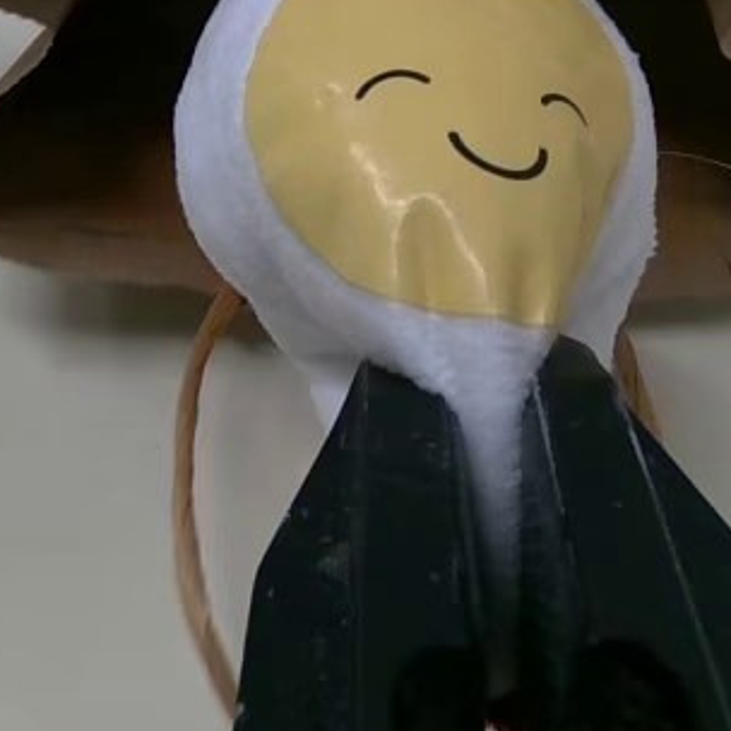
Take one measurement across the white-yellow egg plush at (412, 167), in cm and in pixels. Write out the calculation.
Real size ≈ 5.5 cm
Opposite edges: (212, 14), (618, 326)
Apparent size = √((618 − 212)² + (326 − 14)²) = 512 px
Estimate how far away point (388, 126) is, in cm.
8.7
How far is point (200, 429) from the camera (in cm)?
17.8
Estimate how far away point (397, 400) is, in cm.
7.5
